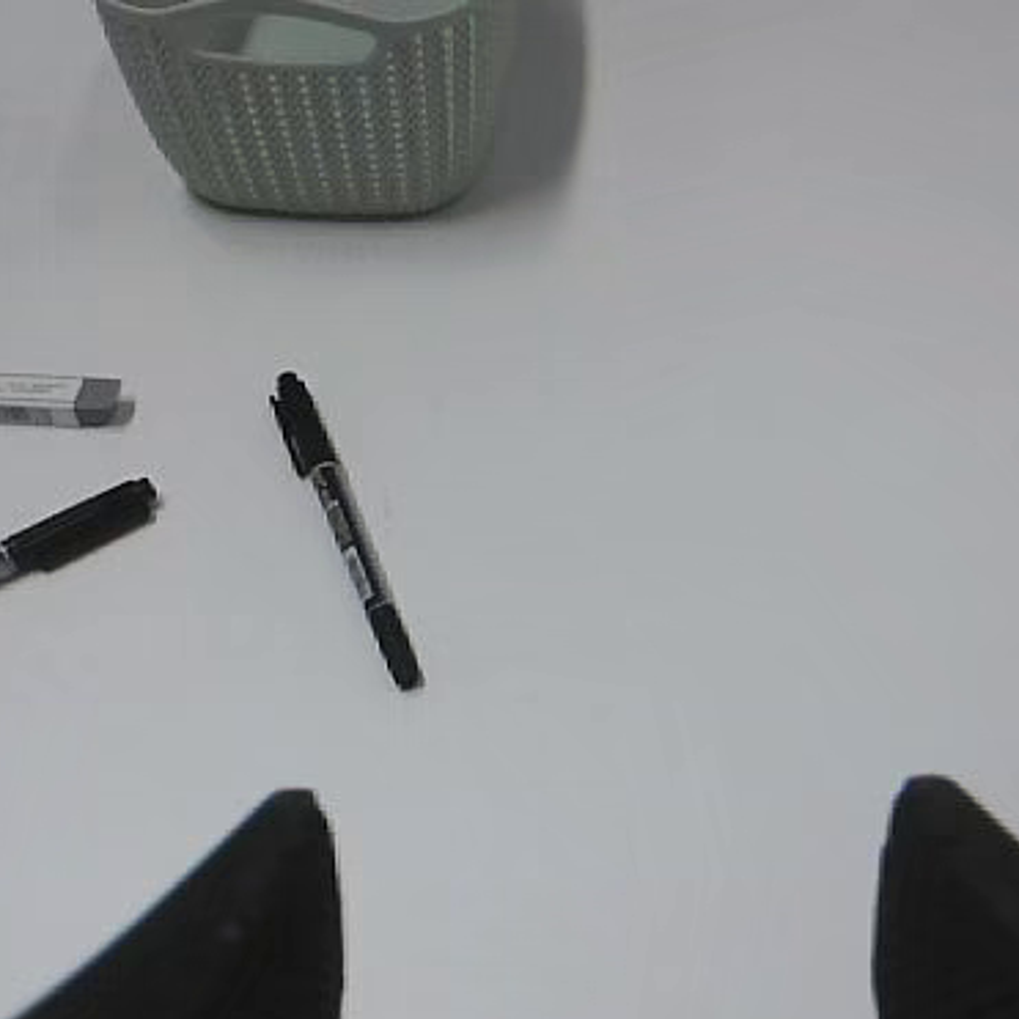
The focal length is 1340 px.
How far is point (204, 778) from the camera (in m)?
0.380
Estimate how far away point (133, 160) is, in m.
0.554
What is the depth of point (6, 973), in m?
0.345
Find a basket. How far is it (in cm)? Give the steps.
Pixel: (325, 102)
Opposite edges: (138, 109), (498, 109)
Span in the image = 498 - 138 = 360 px
Real span ≈ 13.2 cm
Depth = focal length · real span / span in the image = 1340 · 13.2 / 360 = 49.1 cm
